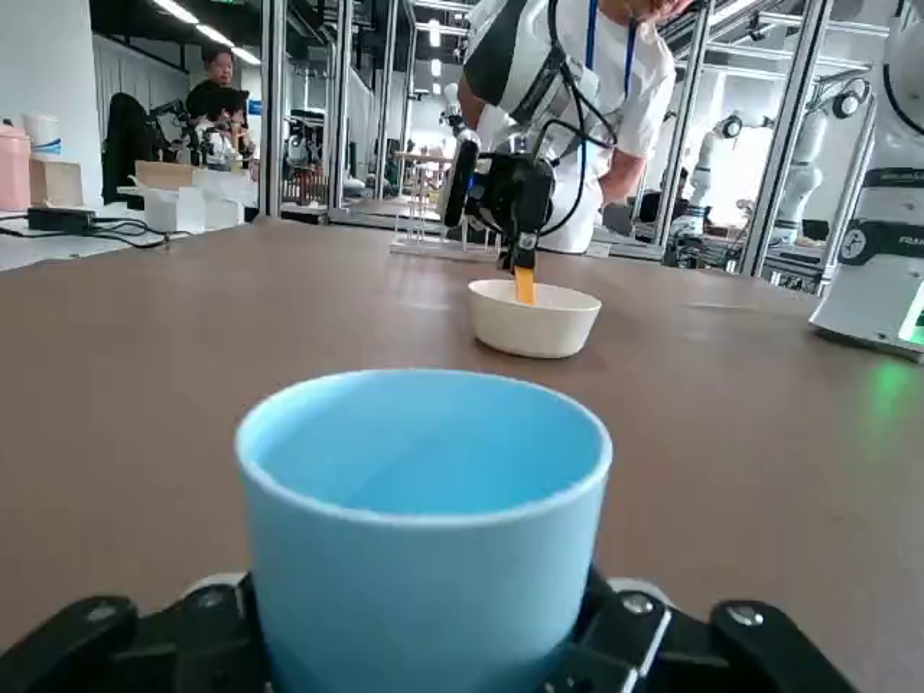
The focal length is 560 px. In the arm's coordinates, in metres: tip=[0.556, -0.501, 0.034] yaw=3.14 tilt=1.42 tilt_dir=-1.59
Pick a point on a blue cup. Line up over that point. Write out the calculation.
Blue cup: at (425, 504)
Going straight down, the gripper lands at: (423, 648)
Gap right in the image: about -0.003 m
Gap up in the image: about -0.013 m (measured parallel to the ground, though from here the point appears above the landing spot)
Image right, in the arm's axes = (cos(yaw), sin(yaw)) = (cos(3.14), sin(3.14)) = (-1.000, 0.002)
Image up, in the arm's axes = (-sin(yaw), cos(yaw)) = (-0.002, -1.000)
Move = gap right * image right + gap up * image up = -0.003 * (-1.000, 0.002) + (-0.013) * (-0.002, -1.000) = (0.003, 0.013) m
Goal = tip + move = (0.556, -0.501) + (0.003, 0.013) = (0.559, -0.488) m
Length of the move = sqrt(0.003^2 + 0.013^2) = 0.013 m
Lined up before moving (within 0.02 m)? 0.013 < 0.02, so yes
